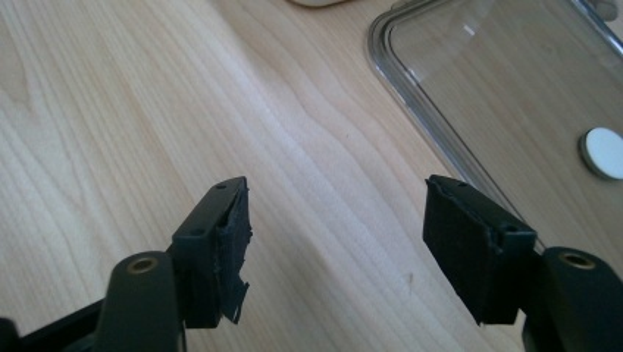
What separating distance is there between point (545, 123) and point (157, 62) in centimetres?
23.3

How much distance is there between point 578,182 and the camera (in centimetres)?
19.6

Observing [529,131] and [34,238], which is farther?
[529,131]

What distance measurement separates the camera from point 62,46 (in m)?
0.146

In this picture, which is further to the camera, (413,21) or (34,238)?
(413,21)

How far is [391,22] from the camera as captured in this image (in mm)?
197

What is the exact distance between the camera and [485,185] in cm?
17.8

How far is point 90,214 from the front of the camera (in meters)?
0.127

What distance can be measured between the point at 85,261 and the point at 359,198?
118mm

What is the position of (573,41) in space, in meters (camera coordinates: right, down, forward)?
(0.199, -0.102, 0.240)

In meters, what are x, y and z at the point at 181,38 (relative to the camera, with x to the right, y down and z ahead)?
(-0.066, -0.070, 0.162)

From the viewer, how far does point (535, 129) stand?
20.1cm

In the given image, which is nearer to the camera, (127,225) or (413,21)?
(127,225)

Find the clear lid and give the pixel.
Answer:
(515, 94)

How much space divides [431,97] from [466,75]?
35mm

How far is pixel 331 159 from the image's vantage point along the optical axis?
161 millimetres

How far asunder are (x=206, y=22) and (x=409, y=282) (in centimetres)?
16.7

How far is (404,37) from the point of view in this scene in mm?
198
